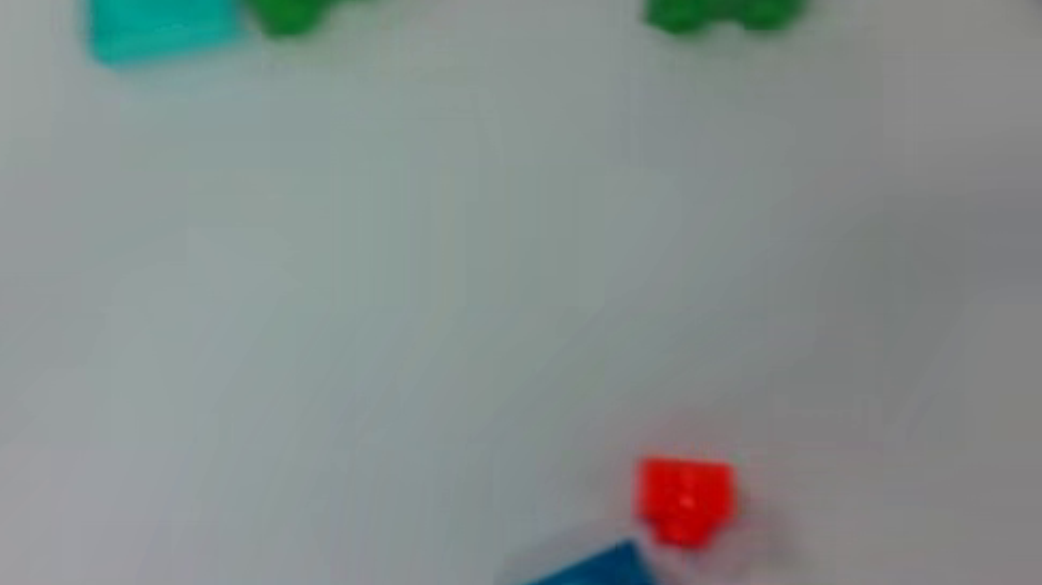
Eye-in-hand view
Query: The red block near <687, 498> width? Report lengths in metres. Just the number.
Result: 0.016
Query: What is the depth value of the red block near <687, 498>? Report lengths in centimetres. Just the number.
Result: 23.0
